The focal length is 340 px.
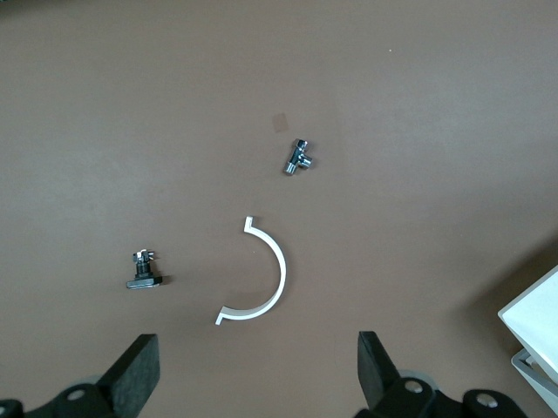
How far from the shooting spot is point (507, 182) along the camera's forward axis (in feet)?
1.815

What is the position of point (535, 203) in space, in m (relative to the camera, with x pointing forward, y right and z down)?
(0.553, 0.420, -0.016)

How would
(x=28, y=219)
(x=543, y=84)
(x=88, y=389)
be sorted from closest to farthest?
(x=88, y=389)
(x=543, y=84)
(x=28, y=219)

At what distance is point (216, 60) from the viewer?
0.562m

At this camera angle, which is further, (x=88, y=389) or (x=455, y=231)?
(x=455, y=231)

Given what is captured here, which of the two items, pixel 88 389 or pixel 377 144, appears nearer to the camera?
pixel 88 389

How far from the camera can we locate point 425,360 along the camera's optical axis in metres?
0.580

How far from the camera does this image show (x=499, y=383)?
57.6 centimetres

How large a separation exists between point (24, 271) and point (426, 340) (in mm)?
723

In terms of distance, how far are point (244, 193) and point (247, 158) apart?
0.061 m

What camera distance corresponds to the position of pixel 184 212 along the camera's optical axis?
1.913 feet

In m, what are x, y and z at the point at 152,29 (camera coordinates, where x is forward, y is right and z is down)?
(0.564, -0.218, -0.310)

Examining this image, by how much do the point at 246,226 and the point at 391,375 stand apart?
0.463 metres

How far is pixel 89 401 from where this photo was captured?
10.1 cm

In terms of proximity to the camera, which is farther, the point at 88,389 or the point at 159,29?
the point at 159,29

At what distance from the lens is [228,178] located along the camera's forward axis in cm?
57.6

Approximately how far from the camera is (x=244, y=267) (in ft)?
1.918

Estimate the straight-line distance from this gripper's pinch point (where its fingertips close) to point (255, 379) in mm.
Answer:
494

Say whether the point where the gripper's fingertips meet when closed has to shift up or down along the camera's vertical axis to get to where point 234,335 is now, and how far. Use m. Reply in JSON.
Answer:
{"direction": "down", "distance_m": 0.154}

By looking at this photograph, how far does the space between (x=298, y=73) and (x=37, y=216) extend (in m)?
0.522

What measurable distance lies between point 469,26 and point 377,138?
229 mm

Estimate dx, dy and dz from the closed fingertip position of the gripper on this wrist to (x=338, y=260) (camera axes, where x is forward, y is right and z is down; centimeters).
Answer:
(41.2, 10.7, 2.0)

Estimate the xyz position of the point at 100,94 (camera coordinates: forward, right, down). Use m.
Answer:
(0.576, -0.311, -0.204)

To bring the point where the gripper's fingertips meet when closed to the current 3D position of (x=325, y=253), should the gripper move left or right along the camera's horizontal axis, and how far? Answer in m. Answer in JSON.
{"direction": "right", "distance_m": 0.085}

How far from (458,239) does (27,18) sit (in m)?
0.819

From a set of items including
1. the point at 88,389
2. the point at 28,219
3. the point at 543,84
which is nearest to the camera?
the point at 88,389

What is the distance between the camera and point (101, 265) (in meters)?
0.597
